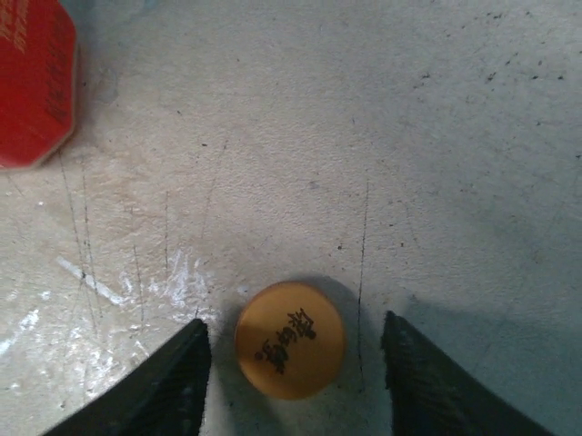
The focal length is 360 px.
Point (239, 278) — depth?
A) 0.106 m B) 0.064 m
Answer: A
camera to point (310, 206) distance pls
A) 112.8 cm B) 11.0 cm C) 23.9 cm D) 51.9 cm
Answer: B
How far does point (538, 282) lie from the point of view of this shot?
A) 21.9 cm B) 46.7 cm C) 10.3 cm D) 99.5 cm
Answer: C
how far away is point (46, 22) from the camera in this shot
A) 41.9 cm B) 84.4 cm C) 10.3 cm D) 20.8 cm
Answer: C
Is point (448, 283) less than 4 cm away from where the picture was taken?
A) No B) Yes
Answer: A
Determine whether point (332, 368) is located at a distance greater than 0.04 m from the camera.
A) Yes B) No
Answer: A
